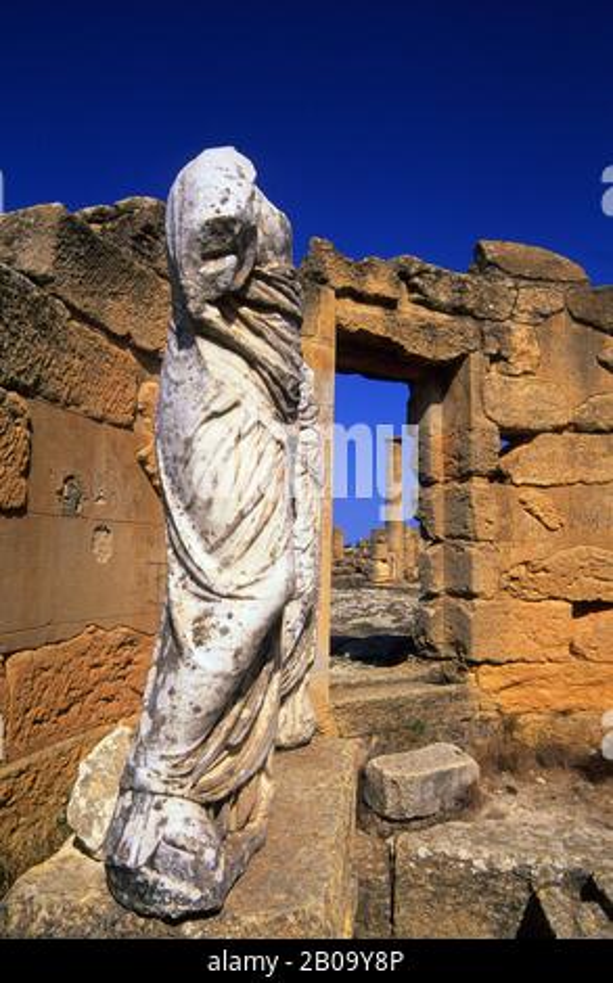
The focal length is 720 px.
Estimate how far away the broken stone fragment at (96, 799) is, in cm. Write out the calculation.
Edges: (123, 723), (89, 856)
Physical span: about 38.4 cm
Span in pixels = sqrt((123 - 89)^2 + (856 - 723)^2) = 137 px
Depth = focal length * physical span / span in pixels = 720 * 38.4 / 137 = 201.8 cm
